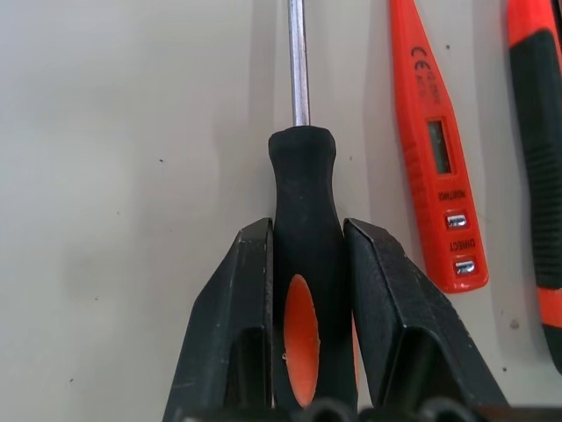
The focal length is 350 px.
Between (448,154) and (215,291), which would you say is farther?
(448,154)

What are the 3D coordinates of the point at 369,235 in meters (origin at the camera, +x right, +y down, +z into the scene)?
(0.021, 0.005, 0.083)

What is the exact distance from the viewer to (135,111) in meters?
0.104

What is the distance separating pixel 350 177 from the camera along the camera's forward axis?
112 millimetres

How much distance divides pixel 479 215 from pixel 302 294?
7.1 cm

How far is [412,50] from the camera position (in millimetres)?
111

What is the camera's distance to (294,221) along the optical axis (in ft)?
0.297

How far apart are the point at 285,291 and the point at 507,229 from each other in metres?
0.083

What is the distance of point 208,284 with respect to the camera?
73 mm

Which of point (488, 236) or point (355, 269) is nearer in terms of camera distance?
point (355, 269)

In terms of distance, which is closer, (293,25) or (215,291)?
(215,291)

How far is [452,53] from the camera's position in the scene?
122 millimetres

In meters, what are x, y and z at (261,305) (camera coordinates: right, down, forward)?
(-0.004, 0.017, 0.064)

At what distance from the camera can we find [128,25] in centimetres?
10.7

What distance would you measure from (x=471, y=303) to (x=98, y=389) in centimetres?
11.4

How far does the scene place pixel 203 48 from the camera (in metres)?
0.110

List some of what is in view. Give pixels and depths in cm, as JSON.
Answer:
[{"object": "small orange screwdriver", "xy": [435, 149], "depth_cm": 10.6}]

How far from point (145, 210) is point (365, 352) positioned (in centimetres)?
7.0
